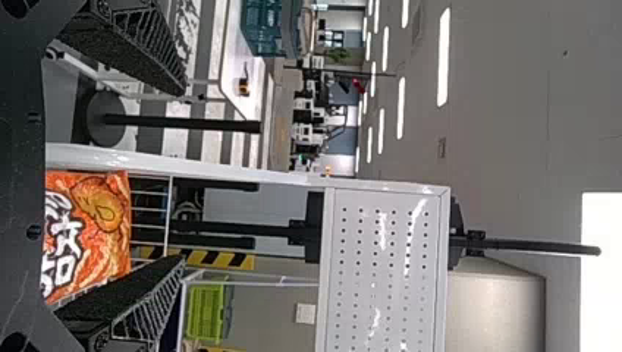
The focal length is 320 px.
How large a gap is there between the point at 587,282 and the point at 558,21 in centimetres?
172.2

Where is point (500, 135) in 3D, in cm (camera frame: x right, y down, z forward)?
(164.2, -33.8, 273.1)

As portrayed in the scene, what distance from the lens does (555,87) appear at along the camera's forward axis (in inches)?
84.11

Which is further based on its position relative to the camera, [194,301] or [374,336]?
[194,301]

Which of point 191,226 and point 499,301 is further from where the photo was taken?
point 499,301

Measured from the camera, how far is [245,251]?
2.194 m

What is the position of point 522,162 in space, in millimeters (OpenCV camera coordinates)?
(1614, -97, 2402)

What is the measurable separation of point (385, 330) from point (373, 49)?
664.6cm

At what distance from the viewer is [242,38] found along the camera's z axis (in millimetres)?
1625

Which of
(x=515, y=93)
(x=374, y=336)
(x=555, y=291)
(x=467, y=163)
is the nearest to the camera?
(x=374, y=336)

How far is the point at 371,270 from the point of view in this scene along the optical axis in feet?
1.583

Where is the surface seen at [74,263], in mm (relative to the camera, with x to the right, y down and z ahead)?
(-274, 103, 364)

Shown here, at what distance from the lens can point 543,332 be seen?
6.554 ft

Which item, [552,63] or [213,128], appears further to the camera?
[552,63]

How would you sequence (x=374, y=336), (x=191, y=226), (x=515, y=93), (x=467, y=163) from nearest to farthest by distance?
(x=374, y=336), (x=191, y=226), (x=515, y=93), (x=467, y=163)

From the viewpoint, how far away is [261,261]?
7.148 ft

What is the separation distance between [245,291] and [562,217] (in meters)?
2.082

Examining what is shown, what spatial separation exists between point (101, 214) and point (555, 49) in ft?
9.157

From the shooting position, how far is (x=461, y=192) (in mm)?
3323

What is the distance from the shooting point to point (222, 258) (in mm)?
2179

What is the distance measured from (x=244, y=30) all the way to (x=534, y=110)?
2.132 meters

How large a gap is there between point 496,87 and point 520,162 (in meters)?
0.825

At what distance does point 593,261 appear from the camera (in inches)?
63.89
